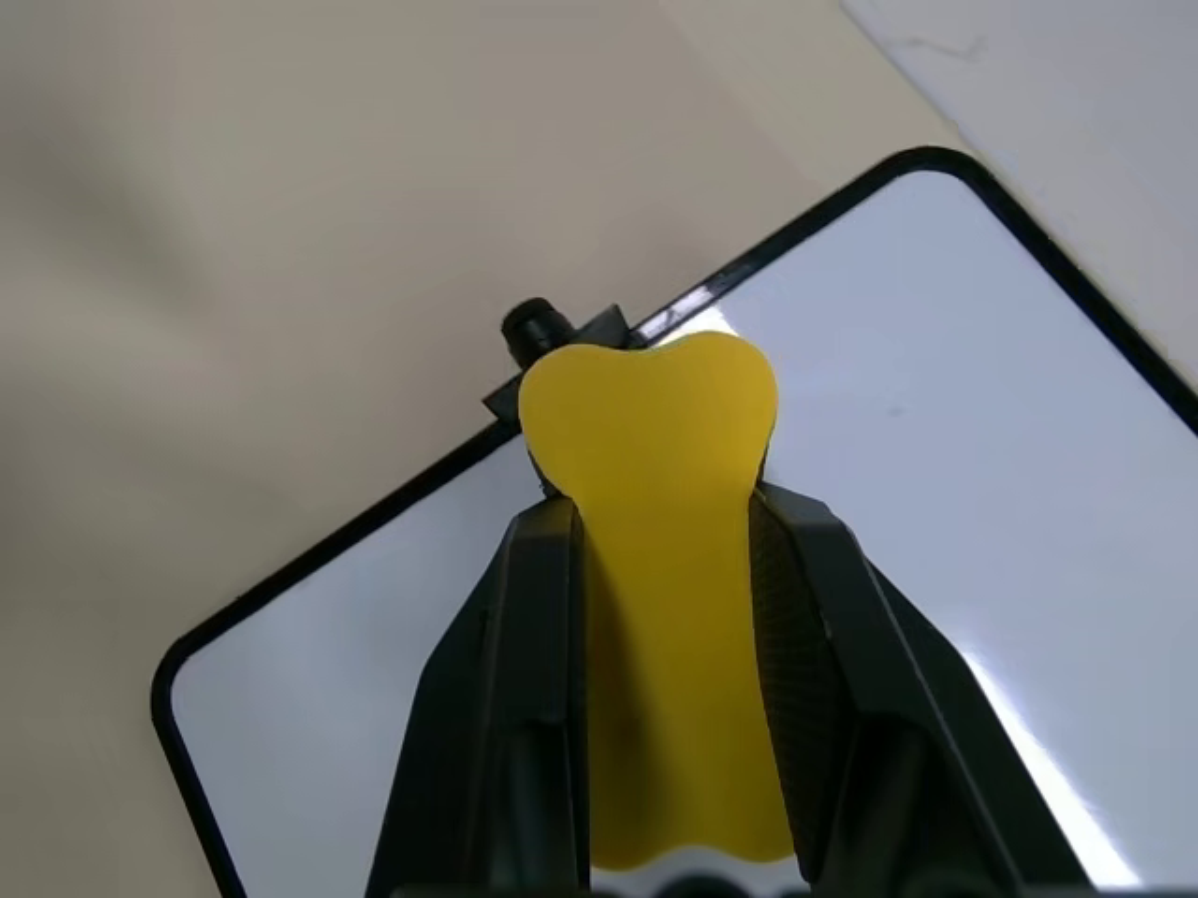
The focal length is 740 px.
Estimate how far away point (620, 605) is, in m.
0.094
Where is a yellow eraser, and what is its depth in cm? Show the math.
Pixel: (656, 560)
Edges: (646, 350), (678, 848)
Size in the image = sqrt((678 - 646)**2 + (848 - 350)**2) = 499 px
Physical size ~ 6.3 cm
Distance from the camera = focal length * physical size / size in the image = 740 * 6.3 / 499 = 9.3 cm
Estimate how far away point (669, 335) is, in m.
0.132
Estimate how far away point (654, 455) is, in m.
0.096
